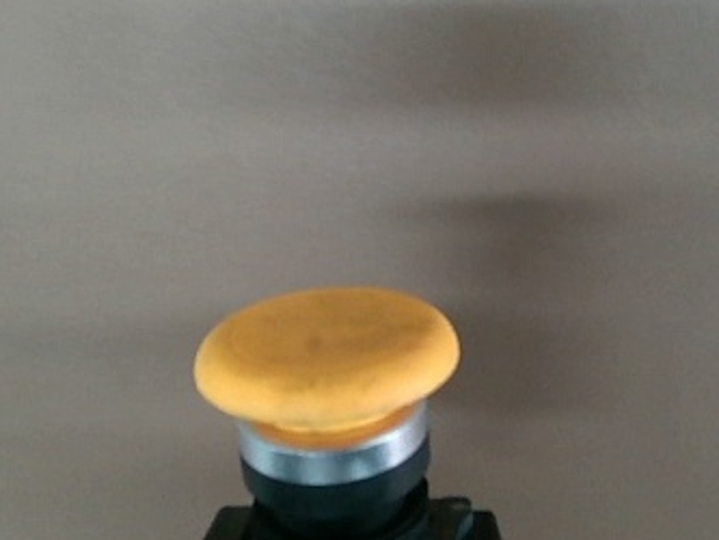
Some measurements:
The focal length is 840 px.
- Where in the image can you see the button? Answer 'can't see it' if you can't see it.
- x=329, y=357
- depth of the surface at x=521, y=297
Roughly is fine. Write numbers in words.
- Twenty-five centimetres
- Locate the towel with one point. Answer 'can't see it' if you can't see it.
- can't see it
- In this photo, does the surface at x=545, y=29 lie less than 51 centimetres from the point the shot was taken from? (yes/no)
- Yes
